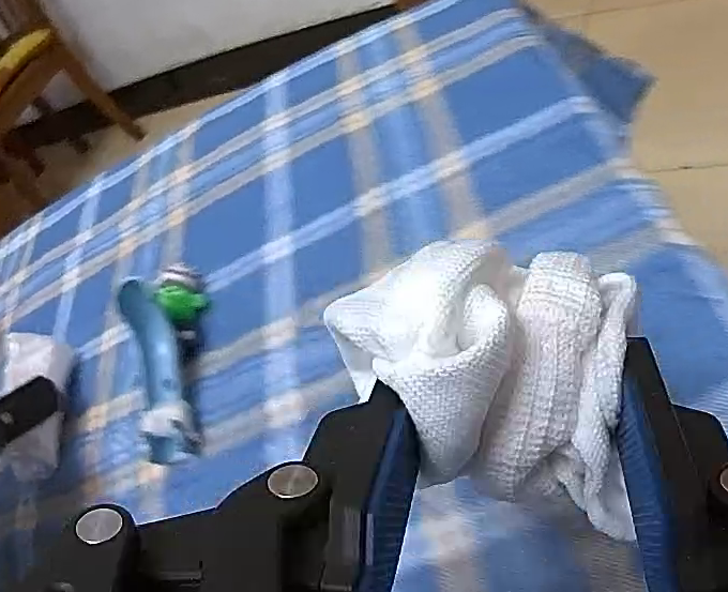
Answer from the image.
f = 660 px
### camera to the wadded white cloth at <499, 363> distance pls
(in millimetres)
Close to 101 mm.

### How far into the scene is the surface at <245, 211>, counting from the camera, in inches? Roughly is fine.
About 13 in.

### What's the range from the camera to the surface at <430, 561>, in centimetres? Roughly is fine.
It's 18 cm away.

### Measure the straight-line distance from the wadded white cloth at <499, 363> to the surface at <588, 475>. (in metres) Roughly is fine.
That's roughly 0.03 m.

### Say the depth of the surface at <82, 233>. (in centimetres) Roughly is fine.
That's 40 cm.

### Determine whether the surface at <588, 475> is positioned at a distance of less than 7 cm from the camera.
no

